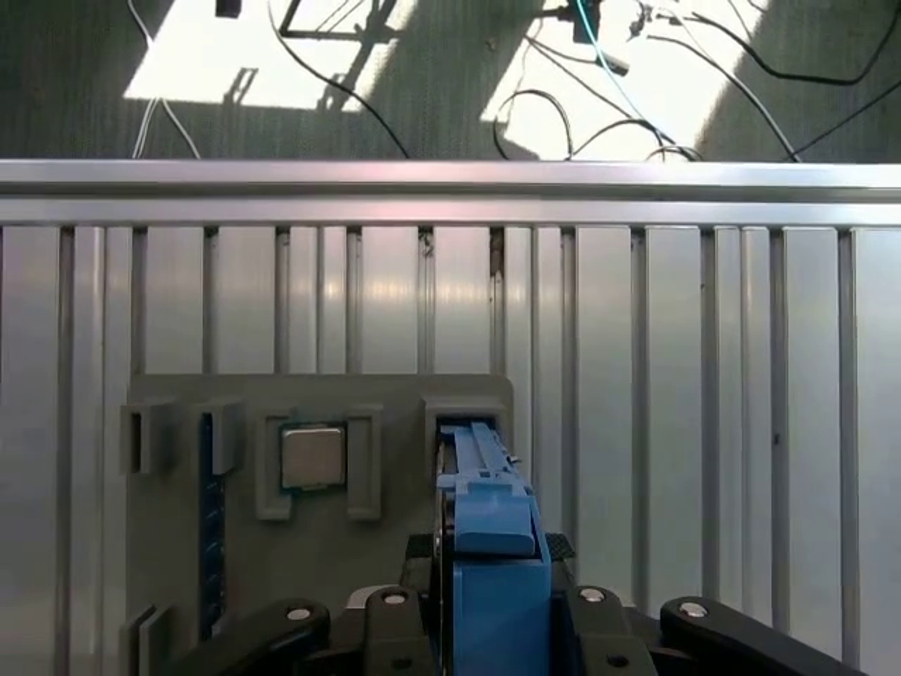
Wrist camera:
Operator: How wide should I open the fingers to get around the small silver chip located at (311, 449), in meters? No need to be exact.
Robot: 0.03
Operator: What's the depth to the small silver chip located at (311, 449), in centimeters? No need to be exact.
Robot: 29
